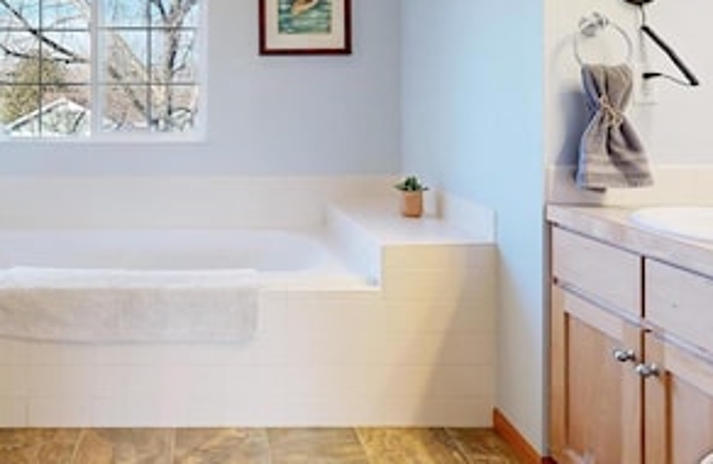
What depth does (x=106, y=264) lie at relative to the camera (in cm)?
320

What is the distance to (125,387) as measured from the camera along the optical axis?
2.35 m

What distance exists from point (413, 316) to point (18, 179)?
2.02 meters

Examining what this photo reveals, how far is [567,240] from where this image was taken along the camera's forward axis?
2112 mm

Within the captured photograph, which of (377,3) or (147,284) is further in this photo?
(377,3)

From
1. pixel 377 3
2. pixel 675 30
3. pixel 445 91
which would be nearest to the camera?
pixel 675 30

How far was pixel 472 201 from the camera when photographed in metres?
2.73

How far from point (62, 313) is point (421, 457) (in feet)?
4.07

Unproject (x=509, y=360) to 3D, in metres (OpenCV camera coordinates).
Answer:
(0.46, 0.41, 2.50)

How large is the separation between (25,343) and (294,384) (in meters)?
0.93

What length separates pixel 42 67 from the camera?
10.7 feet

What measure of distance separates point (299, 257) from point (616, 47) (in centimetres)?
162

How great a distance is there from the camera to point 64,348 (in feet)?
7.53

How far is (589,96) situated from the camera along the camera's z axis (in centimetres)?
212

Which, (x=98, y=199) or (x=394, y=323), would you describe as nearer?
(x=394, y=323)

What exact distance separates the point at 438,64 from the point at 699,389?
1.75 metres

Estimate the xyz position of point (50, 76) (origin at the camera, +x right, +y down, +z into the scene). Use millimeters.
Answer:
(-1529, -772, 3272)

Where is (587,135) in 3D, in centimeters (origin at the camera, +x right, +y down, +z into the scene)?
(61, -27, 210)

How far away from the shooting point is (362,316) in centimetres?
253

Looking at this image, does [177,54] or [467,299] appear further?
[177,54]

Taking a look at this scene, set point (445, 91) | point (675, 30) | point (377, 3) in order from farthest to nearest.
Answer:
point (377, 3) > point (445, 91) > point (675, 30)

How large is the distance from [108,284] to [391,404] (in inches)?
41.6

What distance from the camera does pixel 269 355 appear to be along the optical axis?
2467mm
